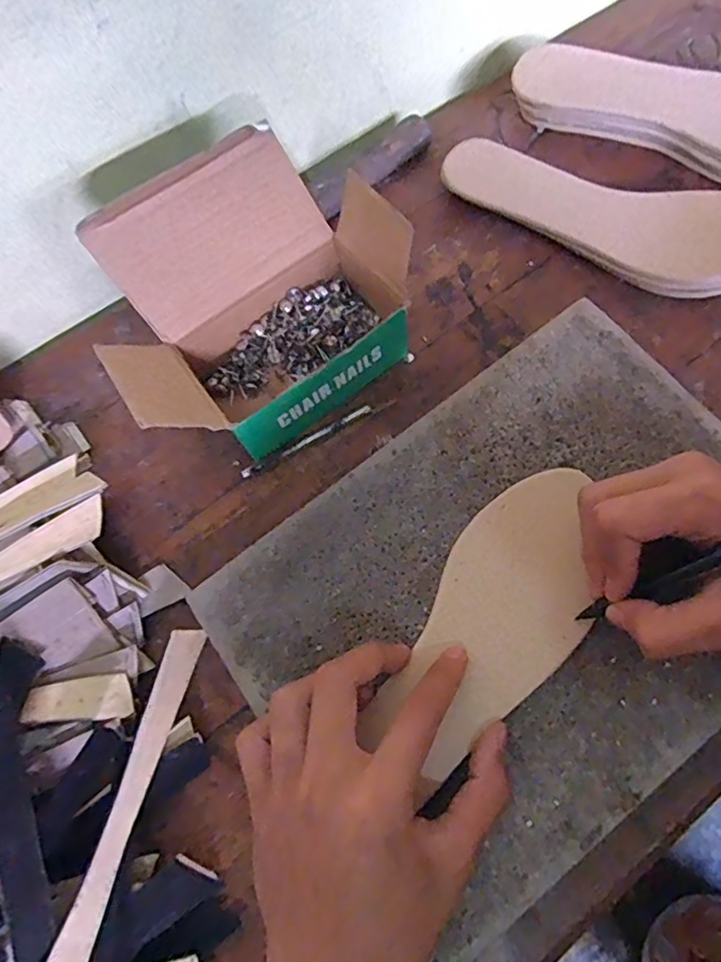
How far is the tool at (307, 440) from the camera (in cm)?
34.9
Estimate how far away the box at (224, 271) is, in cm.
32.8
